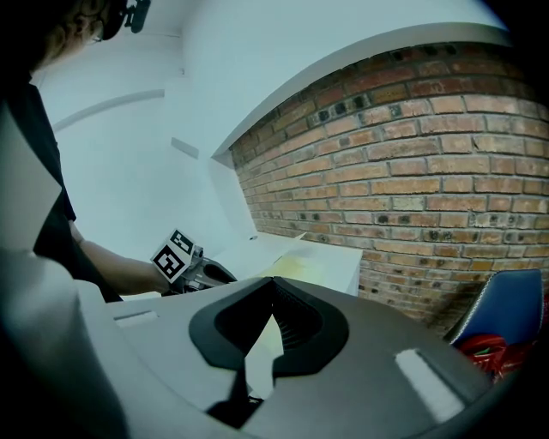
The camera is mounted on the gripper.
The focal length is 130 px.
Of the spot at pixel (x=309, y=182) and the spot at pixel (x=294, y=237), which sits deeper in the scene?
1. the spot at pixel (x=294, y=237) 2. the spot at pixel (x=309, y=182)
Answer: 1. the spot at pixel (x=294, y=237)
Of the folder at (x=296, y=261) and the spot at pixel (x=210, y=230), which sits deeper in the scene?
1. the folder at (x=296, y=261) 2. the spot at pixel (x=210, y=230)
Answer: 2. the spot at pixel (x=210, y=230)
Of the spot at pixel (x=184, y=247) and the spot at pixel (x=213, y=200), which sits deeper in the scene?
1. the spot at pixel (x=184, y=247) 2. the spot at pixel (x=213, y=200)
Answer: 2. the spot at pixel (x=213, y=200)
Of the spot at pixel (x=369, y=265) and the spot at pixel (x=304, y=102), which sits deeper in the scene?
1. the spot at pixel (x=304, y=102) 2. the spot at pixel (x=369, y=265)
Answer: 2. the spot at pixel (x=369, y=265)
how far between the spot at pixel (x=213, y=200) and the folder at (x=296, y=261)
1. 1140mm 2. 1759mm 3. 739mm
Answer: 3. 739mm
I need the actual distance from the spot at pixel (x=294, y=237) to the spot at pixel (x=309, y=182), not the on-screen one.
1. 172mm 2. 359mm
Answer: 2. 359mm
